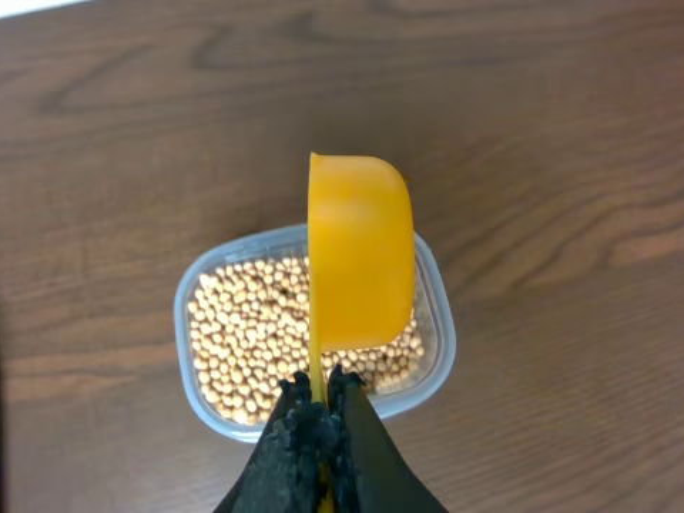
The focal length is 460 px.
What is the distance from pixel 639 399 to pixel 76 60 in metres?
0.526

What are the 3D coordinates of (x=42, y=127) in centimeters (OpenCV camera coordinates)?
(-25.5, -11.0, 37.2)

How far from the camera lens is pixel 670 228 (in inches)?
14.91

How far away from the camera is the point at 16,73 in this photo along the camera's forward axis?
0.386 m

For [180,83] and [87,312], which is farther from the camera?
[180,83]

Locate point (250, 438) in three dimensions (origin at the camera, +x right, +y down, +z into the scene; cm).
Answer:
(-5.1, 10.1, 25.3)

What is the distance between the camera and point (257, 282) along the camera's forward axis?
28.4 centimetres

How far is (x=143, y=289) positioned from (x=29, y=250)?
0.099 m

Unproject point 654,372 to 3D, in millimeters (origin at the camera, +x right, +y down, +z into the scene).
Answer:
(223, 83, 346)

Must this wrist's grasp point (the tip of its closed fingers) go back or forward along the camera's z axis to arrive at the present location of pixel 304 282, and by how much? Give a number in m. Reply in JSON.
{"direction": "forward", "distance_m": 0.204}

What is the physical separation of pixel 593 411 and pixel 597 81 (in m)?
0.276

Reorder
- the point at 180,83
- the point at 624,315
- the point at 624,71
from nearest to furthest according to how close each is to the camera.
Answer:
1. the point at 624,315
2. the point at 180,83
3. the point at 624,71

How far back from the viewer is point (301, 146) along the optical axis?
1.250ft

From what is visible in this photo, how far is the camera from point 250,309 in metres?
0.279

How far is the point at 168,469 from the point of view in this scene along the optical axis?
0.308 metres

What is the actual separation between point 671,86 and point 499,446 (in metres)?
0.342

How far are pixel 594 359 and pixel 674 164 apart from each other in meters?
0.181

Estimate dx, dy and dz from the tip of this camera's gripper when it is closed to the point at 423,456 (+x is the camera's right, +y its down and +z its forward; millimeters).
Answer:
(63, 102, 226)

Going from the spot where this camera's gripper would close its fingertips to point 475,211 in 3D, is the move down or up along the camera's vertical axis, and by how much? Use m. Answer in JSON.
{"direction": "up", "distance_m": 0.070}

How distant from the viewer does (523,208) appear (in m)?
0.377

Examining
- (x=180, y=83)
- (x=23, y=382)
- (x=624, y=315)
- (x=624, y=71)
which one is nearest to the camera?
(x=23, y=382)

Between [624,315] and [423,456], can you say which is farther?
[624,315]

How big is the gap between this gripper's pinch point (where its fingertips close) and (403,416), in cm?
25.0

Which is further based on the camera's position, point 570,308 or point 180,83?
point 180,83

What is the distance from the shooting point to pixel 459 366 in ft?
1.112

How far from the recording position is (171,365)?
1.073 ft

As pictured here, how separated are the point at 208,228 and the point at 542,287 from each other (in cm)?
25.9
